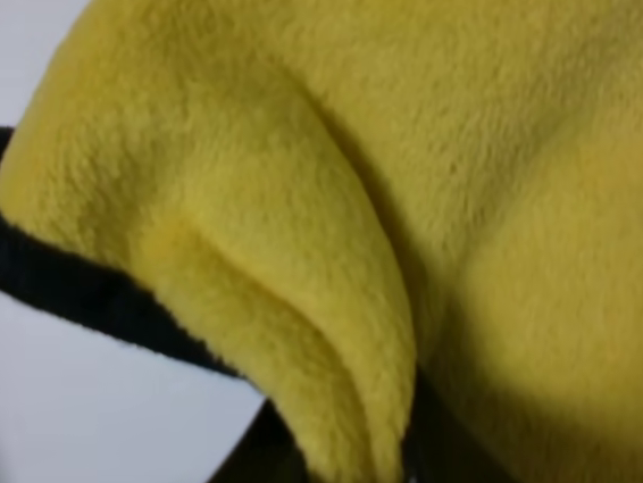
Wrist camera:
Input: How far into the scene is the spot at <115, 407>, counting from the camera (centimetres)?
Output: about 16.5cm
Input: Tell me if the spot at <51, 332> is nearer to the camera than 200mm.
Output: yes
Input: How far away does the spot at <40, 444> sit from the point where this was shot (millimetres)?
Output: about 169mm
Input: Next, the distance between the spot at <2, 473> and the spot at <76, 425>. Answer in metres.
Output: about 0.023m
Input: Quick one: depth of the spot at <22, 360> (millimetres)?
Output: about 169mm
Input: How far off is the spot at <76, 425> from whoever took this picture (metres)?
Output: about 0.167m
